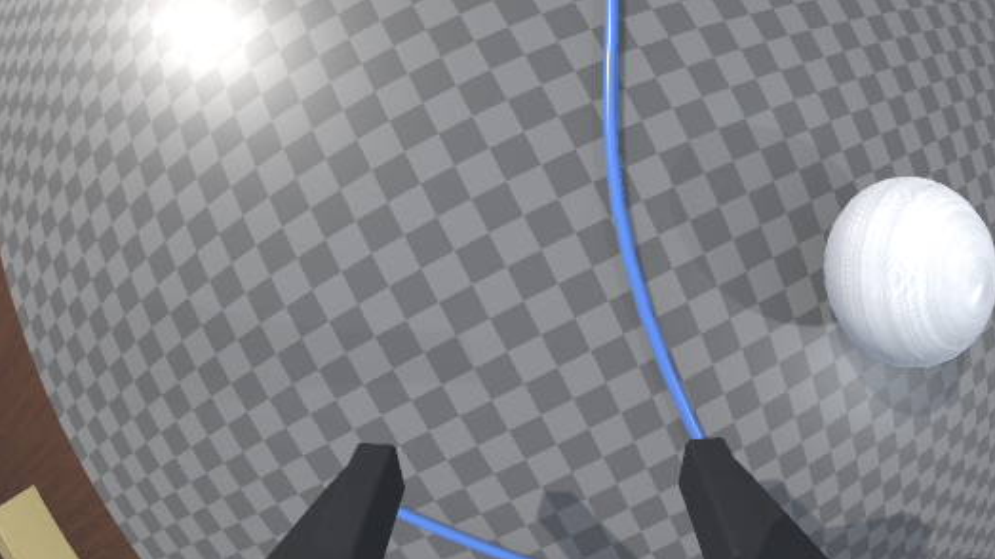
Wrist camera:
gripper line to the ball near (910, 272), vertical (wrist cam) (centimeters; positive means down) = -4.8
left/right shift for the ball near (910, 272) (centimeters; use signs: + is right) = 10.6
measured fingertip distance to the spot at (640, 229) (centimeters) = 8.8
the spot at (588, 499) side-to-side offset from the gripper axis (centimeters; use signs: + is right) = 1.8
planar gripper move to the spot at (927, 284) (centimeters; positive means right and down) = (11.0, -4.6)
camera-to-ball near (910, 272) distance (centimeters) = 10.9
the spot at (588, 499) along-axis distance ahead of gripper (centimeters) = 4.3
